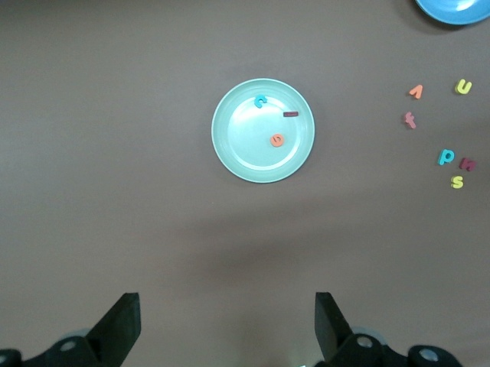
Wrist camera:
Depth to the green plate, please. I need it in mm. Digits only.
582

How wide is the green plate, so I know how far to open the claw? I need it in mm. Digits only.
197

